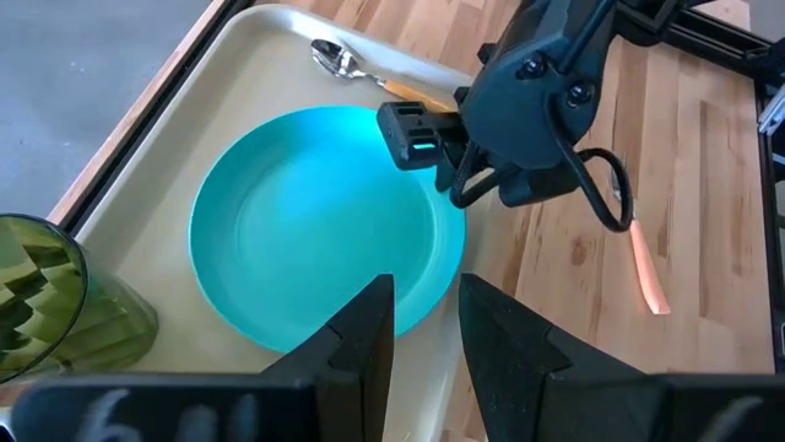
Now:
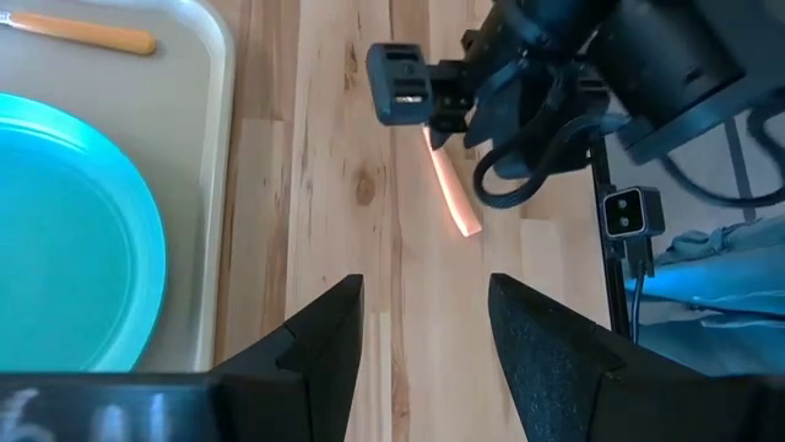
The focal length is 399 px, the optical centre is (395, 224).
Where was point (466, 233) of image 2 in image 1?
[656, 312]
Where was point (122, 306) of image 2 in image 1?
[410, 279]
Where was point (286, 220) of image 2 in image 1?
[520, 258]
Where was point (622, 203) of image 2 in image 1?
out of view
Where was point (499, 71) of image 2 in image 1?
moved
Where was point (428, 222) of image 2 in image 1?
[623, 295]
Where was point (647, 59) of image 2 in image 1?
moved
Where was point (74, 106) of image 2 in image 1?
hidden
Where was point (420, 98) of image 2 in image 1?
moved
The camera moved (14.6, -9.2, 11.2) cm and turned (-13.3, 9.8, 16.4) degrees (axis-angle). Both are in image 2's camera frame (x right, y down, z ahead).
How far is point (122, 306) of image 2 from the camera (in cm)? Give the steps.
Match in image 1: (410, 279)
Lens distortion: small
With the camera's turn undone = (410, 279) rotated by (13.3, -9.8, -16.4) degrees = (344, 190)
Parallax in x = 344 - 122 = 222 px
Pixels from centre = 344 - 395 = -51 px
Depth = (focal length * move right - pixels from centre * move ahead) / parallax = (399 * 14.6 - (-51) * 11.2) / 222 = (5825.4 - (-571.2)) / 222 = 6396.6 / 222 = 28.8 cm
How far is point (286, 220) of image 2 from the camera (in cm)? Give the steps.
Match in image 1: (520, 258)
Lens distortion: small
With the camera's turn undone = (520, 258) rotated by (13.3, -9.8, -16.4) degrees = (441, 140)
Parallax in x = 441 - 286 = 155 px
Pixels from centre = 441 - 395 = 46 px
Depth = (focal length * move right - pixels from centre * move ahead) / parallax = (399 * 14.6 - 46 * 11.2) / 155 = (5825.4 - 515.2) / 155 = 5310.2 / 155 = 34.3 cm
